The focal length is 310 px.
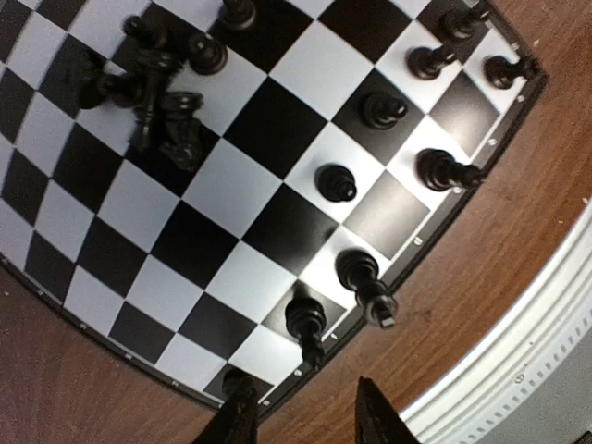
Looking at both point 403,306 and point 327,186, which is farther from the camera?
point 403,306

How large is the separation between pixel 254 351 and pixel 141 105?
129mm

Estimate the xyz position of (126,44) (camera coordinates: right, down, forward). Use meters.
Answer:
(-0.076, -0.080, 0.102)

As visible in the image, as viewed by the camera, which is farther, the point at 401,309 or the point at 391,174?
the point at 401,309

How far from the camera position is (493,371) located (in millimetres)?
203

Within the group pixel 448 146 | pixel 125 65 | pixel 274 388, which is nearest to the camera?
pixel 125 65

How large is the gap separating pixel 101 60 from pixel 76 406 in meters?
0.253

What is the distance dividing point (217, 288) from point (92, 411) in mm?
182

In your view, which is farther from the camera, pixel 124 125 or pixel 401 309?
pixel 401 309

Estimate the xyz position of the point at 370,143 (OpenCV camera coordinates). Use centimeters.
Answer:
(2.8, -3.7, 12.6)

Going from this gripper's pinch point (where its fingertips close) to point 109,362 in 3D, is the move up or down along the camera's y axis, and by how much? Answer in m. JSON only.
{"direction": "down", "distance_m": 0.035}

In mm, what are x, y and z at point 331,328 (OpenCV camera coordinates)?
(14, 50, 153)

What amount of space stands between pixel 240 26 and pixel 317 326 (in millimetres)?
135

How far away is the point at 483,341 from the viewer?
0.191 metres

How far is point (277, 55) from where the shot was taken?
4.40 inches

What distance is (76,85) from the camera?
0.308ft

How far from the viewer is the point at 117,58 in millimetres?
104

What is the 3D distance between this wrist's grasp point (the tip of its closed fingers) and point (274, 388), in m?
0.082

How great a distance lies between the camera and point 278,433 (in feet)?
0.656

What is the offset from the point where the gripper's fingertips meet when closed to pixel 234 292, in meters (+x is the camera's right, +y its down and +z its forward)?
(-0.034, -0.024, 0.049)

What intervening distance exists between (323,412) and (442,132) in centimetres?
19.2

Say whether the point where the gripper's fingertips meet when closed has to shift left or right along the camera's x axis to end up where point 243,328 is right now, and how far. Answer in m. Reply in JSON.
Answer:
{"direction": "left", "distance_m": 0.031}

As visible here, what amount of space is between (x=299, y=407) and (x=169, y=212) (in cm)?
15.5

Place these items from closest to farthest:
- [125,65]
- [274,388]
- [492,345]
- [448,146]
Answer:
[125,65] < [448,146] < [274,388] < [492,345]

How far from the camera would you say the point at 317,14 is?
107 millimetres

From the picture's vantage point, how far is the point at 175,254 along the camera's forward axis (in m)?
0.133

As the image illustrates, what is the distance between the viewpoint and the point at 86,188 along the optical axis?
4.70 inches
